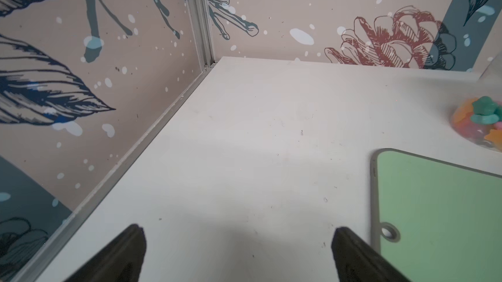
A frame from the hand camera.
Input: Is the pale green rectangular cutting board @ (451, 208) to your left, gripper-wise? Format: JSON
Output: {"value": false}
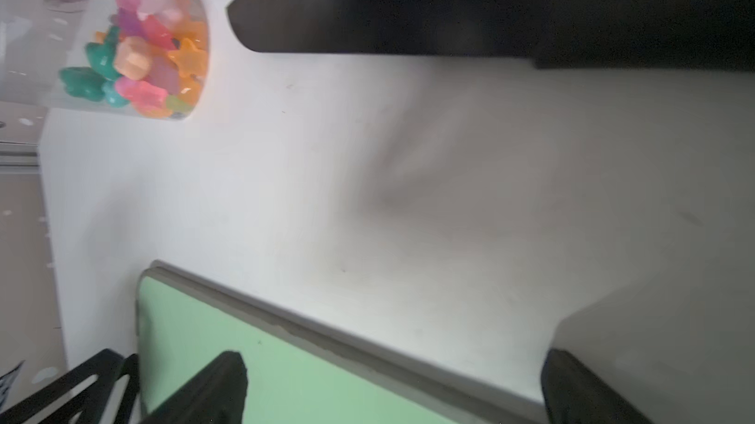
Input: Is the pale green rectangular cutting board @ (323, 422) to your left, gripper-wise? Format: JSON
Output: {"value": true}
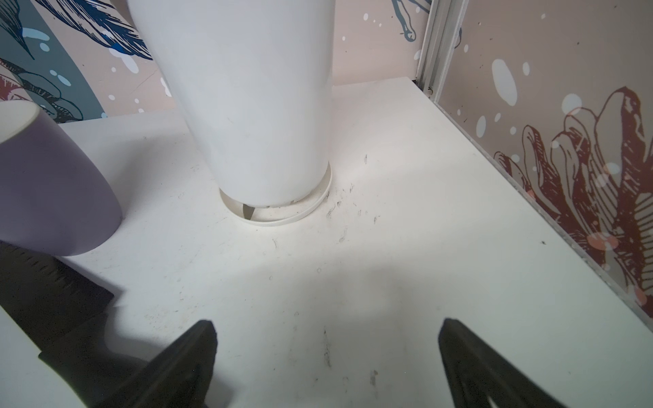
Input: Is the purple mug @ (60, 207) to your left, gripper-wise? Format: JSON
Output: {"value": true}
